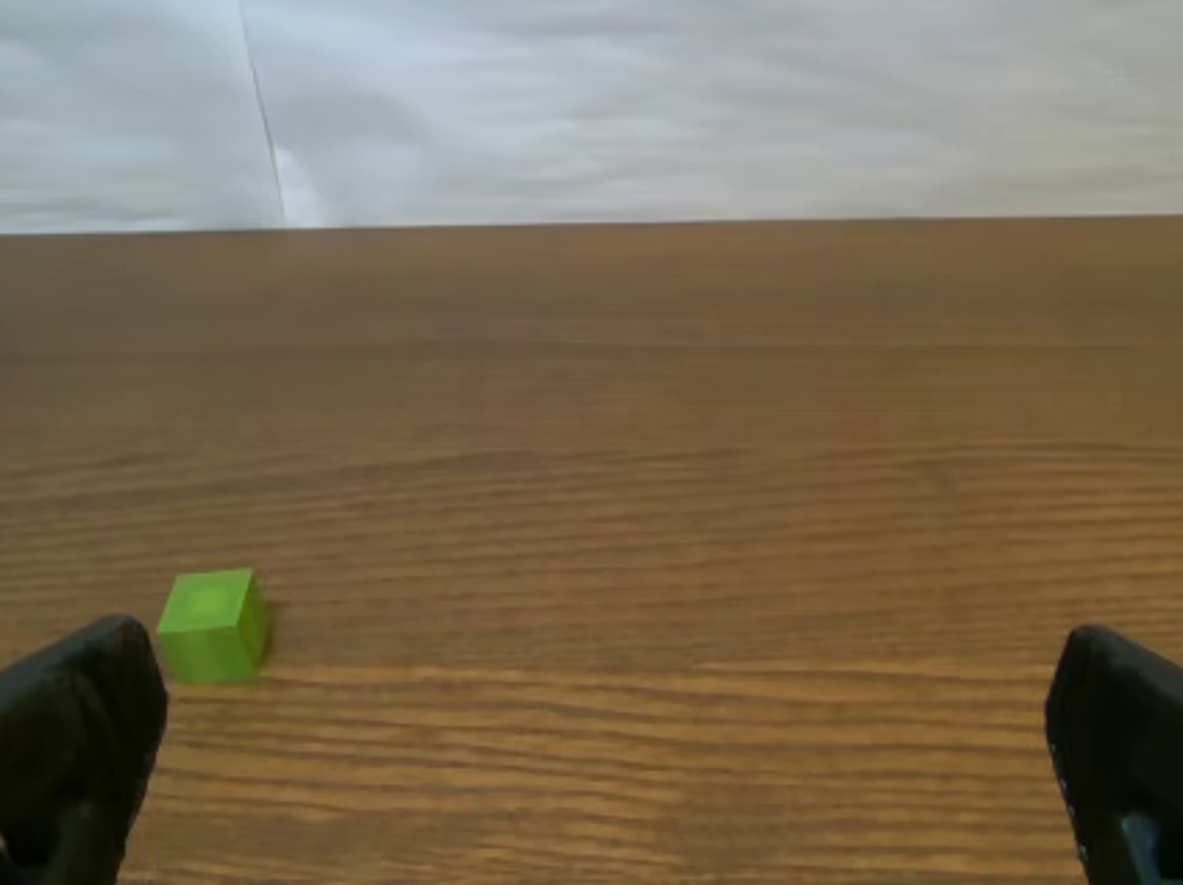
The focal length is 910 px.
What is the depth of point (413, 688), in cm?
30.7
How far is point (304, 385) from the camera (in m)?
0.471
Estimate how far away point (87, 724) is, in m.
0.085
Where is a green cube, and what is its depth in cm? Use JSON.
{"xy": [218, 619], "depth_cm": 29.7}
